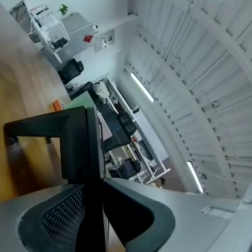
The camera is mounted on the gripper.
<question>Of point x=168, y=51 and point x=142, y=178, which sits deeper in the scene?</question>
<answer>point x=142, y=178</answer>
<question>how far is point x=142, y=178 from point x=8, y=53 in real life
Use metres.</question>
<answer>3.81 m</answer>
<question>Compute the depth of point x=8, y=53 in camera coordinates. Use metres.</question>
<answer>0.13 m</answer>
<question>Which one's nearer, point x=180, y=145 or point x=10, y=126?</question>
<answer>point x=10, y=126</answer>
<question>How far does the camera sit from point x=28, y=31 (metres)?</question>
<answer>1.01 m</answer>
